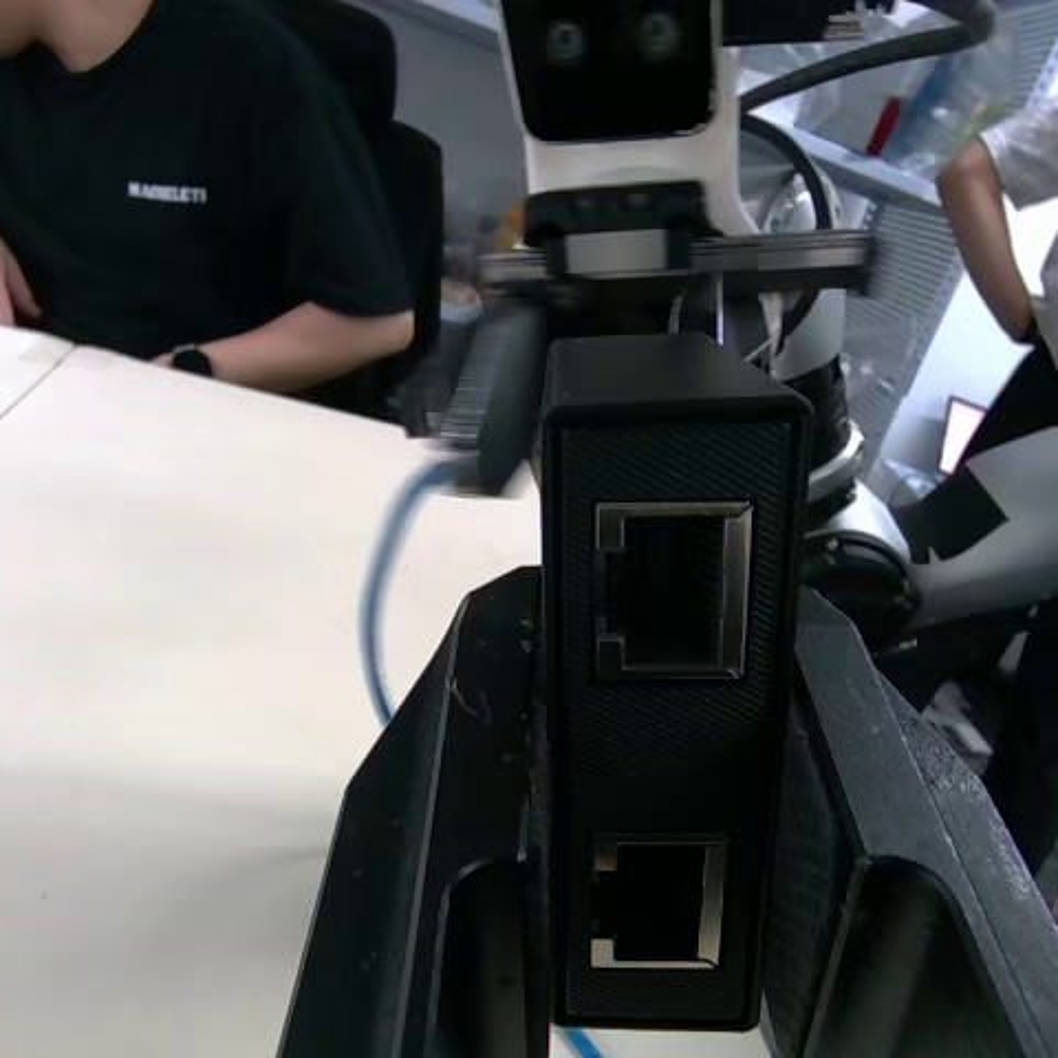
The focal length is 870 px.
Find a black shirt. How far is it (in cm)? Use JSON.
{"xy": [170, 197], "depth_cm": 84.9}
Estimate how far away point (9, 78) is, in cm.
84.0
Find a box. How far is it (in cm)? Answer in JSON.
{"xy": [666, 728], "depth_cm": 7.2}
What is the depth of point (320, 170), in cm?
86.7
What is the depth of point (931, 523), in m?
0.334
